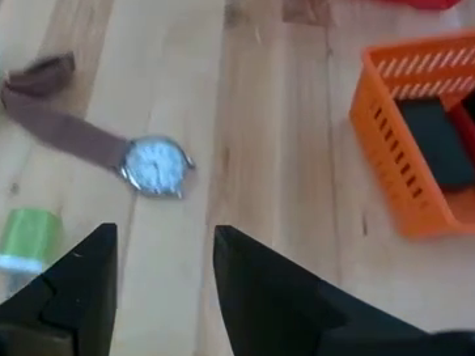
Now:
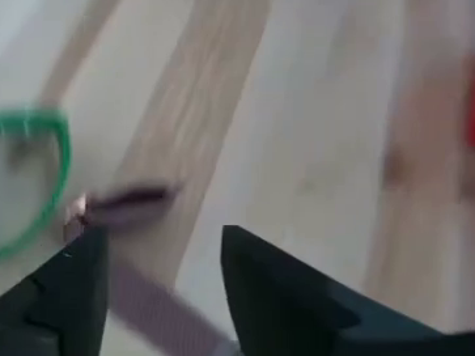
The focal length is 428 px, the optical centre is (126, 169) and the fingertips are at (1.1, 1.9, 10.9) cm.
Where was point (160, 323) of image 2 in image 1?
[74, 139]
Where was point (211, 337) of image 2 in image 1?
[111, 140]
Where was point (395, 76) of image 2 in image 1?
out of view
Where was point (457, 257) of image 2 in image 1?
[284, 59]
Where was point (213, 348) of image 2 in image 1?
[114, 146]
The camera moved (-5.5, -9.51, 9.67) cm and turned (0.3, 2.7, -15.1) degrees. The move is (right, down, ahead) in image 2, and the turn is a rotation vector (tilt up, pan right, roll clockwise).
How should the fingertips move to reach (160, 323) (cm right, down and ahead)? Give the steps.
Same point in image 1: (74, 139)
Lens distortion: small
Corrected for the turn = (74, 139) rotated by (-0.3, -2.7, 15.1) degrees = (63, 126)
Parallax in y = 126 - 323 = -197 px
Pixels from centre = 126 - 169 = -43 px
Depth = (focal length × move down - pixels from centre × move ahead) / parallax = (428 × (-9.51) - (-43) × 9.67) / (-197) = (-4070.28 - (-415.81)) / (-197) = -3654.47 / (-197) = 18.6 cm
Right of the camera = (x - centre x) × depth / focal length = (160 - 126) × 18.6 / 428 = 1.5 cm
Down from the camera = (y - centre y) × depth / focal length = (323 - 169) × 18.6 / 428 = 6.7 cm
Offset = (right, down, depth) - fingertips = (1.5, 6.7, 18.6) - (1.1, 1.9, 10.9) = (0.4, 4.8, 7.7) cm
Between the fingers? no
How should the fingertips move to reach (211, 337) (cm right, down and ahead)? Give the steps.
Same point in image 1: (111, 140)
Lens distortion: small
Corrected for the turn = (111, 140) rotated by (-0.3, -2.7, 15.1) degrees = (99, 137)
Parallax in y = 137 - 337 = -200 px
Pixels from centre = 137 - 169 = -32 px
Depth = (focal length × move down - pixels from centre × move ahead) / parallax = (428 × (-9.51) - (-32) × 9.67) / (-200) = (-4070.28 - (-309.44)) / (-200) = -3760.84 / (-200) = 18.8 cm
Right of the camera = (x - centre x) × depth / focal length = (211 - 126) × 18.8 / 428 = 3.7 cm
Down from the camera = (y - centre y) × depth / focal length = (337 - 169) × 18.8 / 428 = 7.4 cm
Offset = (right, down, depth) - fingertips = (3.7, 7.4, 18.8) - (1.1, 1.9, 10.9) = (2.6, 5.5, 7.9) cm
Between the fingers? no
